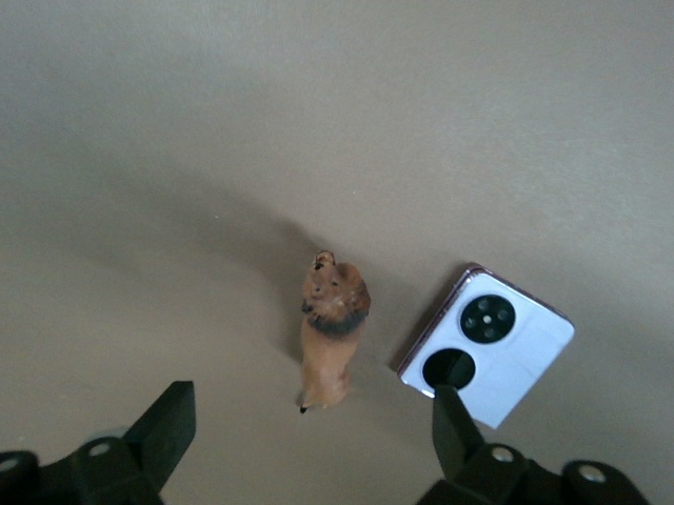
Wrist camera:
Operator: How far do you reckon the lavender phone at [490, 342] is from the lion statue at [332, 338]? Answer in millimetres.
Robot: 102 mm
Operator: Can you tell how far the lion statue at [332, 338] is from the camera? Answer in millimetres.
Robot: 190 mm
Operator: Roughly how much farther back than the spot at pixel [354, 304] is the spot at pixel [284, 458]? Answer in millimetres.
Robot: 111 mm
